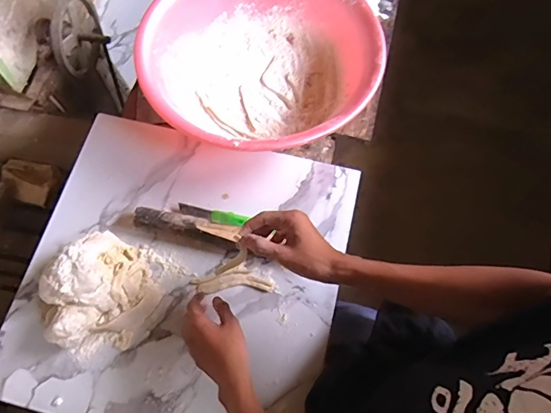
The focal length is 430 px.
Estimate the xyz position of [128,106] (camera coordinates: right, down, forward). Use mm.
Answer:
(-275, -188, 796)

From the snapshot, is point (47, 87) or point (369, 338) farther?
point (47, 87)

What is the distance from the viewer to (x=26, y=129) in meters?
1.019

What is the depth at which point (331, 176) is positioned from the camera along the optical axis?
75.6 cm

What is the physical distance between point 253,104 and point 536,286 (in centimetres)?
55.7

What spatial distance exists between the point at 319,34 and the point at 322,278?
0.541 m

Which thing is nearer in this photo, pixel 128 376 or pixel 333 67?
pixel 128 376

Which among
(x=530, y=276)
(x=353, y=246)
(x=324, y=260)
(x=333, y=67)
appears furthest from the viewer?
(x=353, y=246)

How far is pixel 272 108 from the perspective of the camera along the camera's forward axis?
0.804m

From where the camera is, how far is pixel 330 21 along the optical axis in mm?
826

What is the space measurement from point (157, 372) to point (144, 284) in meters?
0.132

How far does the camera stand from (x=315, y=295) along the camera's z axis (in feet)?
2.209

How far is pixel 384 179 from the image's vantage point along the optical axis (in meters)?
1.767

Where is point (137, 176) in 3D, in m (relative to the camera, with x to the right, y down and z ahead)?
(-0.241, -0.052, 0.741)

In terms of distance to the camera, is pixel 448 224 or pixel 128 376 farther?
pixel 448 224

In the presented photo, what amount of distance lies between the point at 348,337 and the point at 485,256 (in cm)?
121.4

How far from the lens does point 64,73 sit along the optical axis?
1.060m

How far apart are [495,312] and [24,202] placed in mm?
1094

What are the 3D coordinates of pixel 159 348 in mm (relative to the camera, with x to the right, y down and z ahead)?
(-175, 214, 637)

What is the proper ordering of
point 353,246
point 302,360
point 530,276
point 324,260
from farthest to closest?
point 353,246, point 302,360, point 324,260, point 530,276

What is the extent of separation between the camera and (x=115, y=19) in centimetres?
189.5

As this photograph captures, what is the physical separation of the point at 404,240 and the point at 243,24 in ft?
3.726

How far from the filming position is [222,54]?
2.758ft
